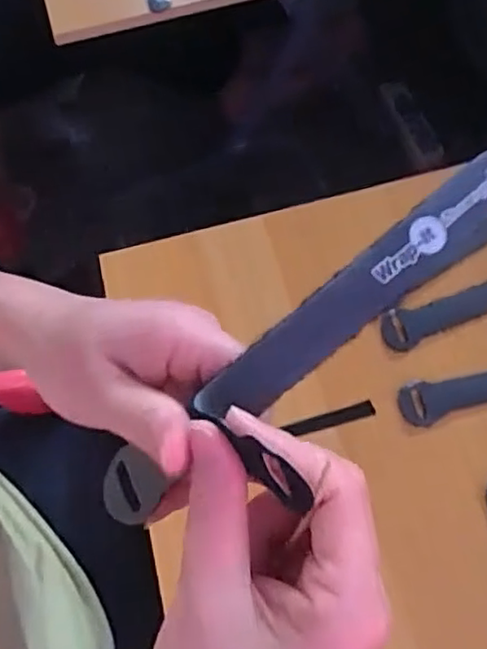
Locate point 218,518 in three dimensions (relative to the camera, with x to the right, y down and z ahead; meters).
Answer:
(-0.008, 0.058, 0.215)

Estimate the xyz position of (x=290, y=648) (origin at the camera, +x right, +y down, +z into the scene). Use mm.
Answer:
(13, 90, 202)

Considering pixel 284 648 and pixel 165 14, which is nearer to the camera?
pixel 284 648

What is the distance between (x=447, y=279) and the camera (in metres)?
0.448

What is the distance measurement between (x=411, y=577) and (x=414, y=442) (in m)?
0.073

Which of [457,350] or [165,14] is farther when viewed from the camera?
[165,14]

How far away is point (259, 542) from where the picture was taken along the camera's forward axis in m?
0.239

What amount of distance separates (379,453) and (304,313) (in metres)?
0.203

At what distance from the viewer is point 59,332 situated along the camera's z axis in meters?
0.268

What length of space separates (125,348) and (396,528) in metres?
0.228

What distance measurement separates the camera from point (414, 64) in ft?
3.367

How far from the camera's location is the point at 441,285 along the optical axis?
0.445 m

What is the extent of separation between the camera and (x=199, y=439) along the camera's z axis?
0.217 metres

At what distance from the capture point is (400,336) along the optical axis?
0.434m

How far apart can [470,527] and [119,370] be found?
25.0 cm

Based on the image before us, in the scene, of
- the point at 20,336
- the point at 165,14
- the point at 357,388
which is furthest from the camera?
the point at 165,14

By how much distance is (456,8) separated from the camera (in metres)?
0.934

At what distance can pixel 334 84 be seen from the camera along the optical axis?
3.503 ft

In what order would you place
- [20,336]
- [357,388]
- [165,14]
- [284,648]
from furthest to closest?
[165,14] → [357,388] → [20,336] → [284,648]

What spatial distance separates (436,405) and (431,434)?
0.058 ft

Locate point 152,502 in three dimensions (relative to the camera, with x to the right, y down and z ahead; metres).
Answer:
(-0.034, 0.065, 0.259)

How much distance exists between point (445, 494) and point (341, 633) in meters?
0.223
